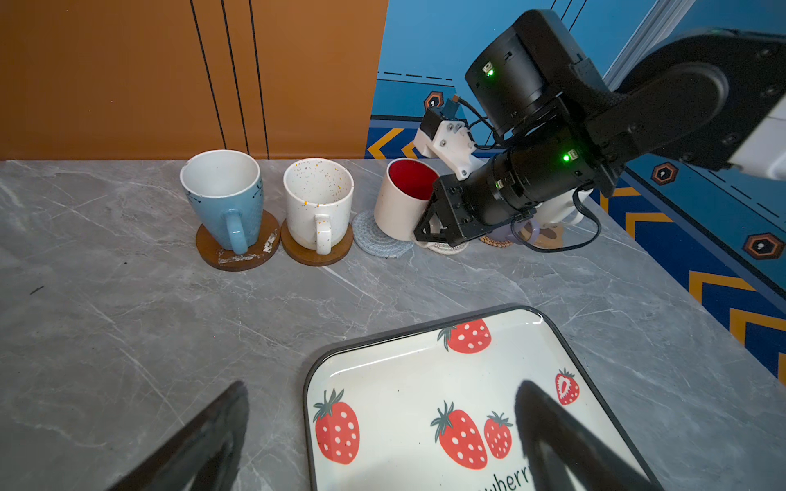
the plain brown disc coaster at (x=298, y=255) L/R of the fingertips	left
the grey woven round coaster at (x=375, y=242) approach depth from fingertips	0.336 meters
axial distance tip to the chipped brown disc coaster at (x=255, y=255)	0.271 meters
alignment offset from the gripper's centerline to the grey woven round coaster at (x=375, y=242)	left 0.009 meters, down 0.115 meters
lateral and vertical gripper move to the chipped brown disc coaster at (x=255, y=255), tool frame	left 0.171 meters, down 0.100 meters
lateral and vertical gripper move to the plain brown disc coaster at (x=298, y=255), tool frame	left 0.117 meters, down 0.107 meters
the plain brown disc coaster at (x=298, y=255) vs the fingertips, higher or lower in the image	higher
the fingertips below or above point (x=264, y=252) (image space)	below
